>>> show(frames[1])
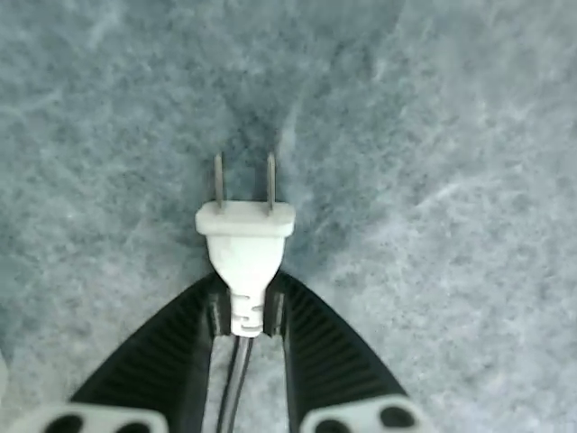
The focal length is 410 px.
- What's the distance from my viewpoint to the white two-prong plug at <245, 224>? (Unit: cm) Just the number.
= 11.3
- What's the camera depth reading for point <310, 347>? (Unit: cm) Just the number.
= 9.8
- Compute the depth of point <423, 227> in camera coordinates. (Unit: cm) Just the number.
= 13.1
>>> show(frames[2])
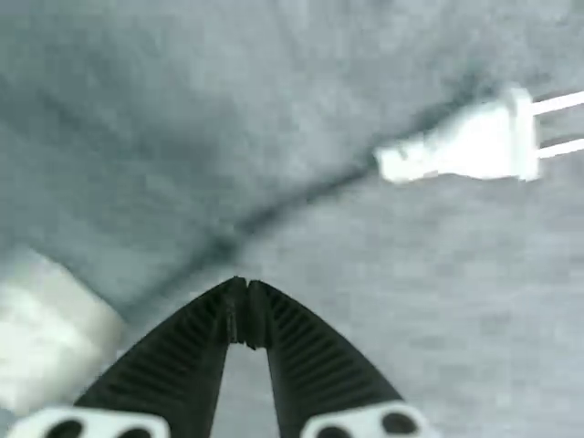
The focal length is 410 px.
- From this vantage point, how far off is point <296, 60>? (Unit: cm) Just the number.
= 11.5
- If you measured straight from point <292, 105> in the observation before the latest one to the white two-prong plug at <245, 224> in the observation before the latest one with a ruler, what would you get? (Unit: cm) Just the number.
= 3.7
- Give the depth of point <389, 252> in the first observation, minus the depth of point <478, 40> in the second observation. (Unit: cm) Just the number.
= 2.8
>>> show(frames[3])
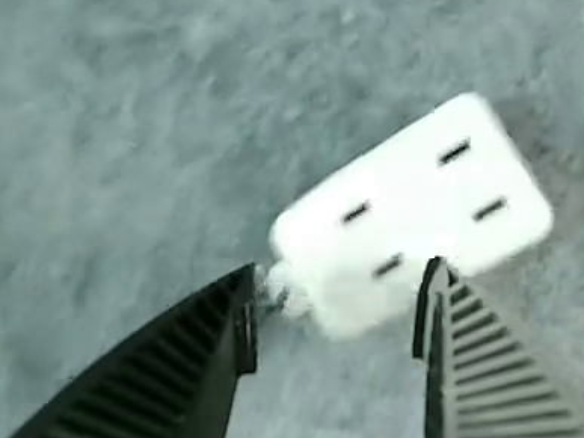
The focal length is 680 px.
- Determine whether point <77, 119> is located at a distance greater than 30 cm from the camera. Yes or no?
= no
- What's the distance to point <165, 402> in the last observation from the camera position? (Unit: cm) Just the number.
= 9.7
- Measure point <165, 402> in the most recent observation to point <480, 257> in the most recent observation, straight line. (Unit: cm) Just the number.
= 6.7
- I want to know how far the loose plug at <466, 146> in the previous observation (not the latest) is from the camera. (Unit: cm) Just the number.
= 11.7
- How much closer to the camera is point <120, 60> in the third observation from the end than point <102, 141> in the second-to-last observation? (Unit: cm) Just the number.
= 2.1
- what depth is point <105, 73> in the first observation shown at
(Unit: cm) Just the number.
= 11.4
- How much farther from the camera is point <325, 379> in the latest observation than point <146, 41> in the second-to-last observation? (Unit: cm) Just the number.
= 4.9
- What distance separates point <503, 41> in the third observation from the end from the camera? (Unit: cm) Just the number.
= 11.0
